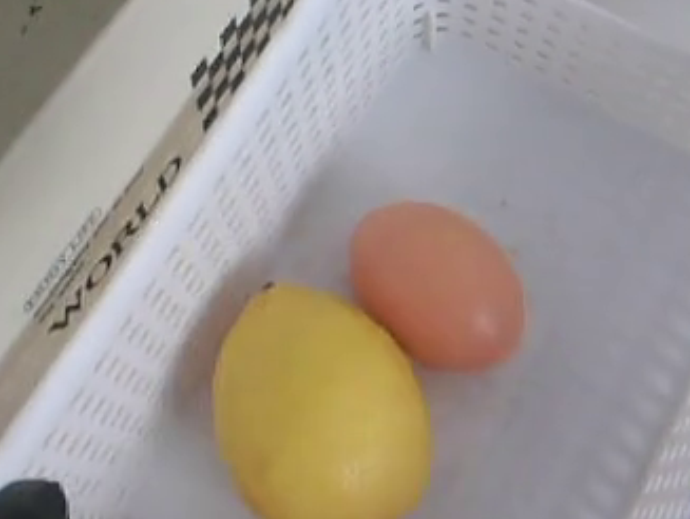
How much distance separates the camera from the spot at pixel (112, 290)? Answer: 22.9 cm
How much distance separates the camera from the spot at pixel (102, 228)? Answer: 24.7 cm
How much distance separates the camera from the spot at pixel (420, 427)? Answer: 26.7 cm
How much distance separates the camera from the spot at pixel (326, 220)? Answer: 32.3 cm
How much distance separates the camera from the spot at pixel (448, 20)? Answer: 32.9 cm
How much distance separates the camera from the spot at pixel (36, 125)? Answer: 19.0 cm
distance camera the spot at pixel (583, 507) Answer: 29.7 cm
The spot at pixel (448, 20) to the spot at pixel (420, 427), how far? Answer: 13.5 cm
